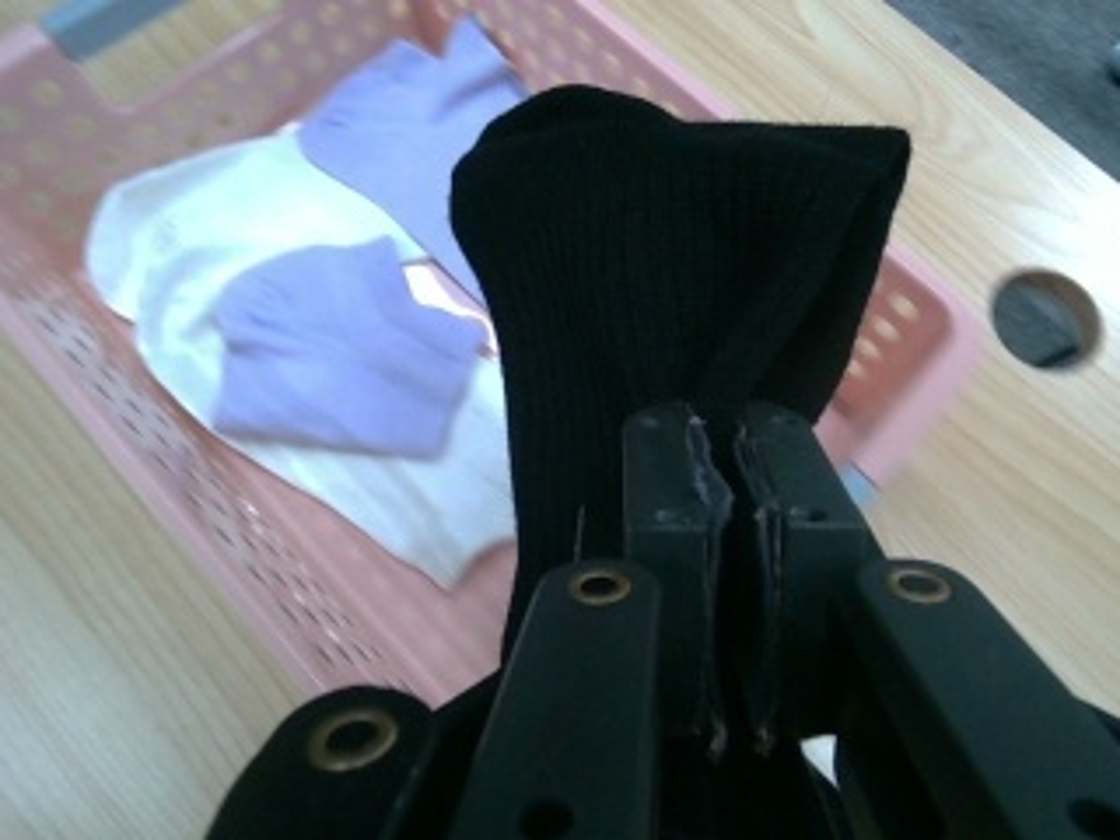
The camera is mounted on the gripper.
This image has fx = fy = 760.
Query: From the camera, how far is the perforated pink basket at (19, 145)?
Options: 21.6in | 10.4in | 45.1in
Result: 10.4in
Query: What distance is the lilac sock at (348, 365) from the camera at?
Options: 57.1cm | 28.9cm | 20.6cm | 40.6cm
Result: 28.9cm
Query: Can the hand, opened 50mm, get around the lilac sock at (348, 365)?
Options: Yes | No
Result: No
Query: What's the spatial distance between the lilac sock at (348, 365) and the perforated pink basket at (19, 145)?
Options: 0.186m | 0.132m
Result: 0.132m
